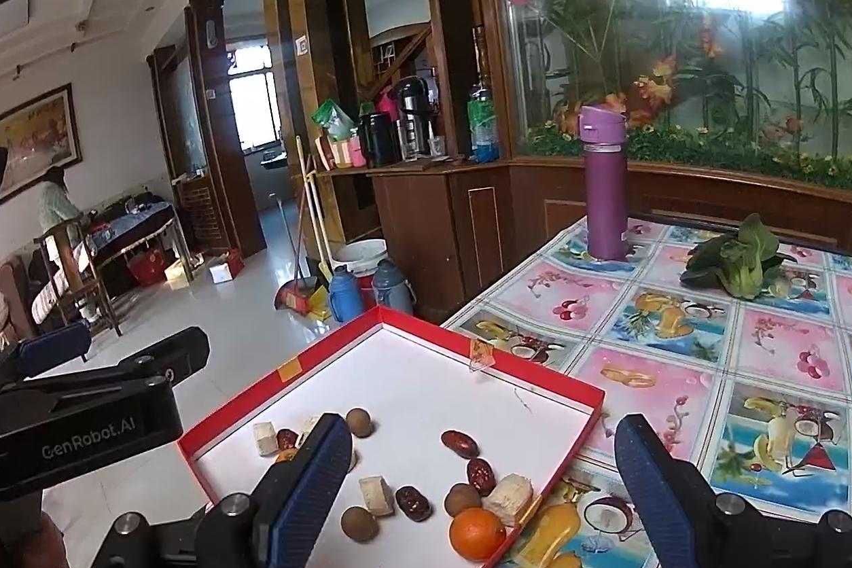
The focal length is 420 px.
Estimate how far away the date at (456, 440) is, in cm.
31.8
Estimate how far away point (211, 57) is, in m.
2.50
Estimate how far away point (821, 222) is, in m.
0.98
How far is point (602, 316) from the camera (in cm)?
46.7
